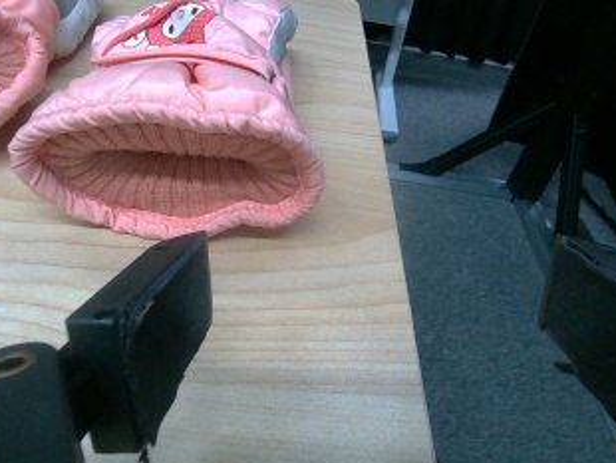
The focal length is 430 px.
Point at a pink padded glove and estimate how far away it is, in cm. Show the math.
Position in the image: (165, 150)
Edges: (15, 138), (291, 105)
Size in pixels = √((291 − 15)² + (138 − 105)²) = 278 px
Real size ≈ 8.3 cm
Depth = focal length × real size / size in pixels = 430 × 8.3 / 278 = 12.8 cm
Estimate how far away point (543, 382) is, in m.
0.869
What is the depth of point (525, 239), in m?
1.188
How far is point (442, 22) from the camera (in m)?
1.959
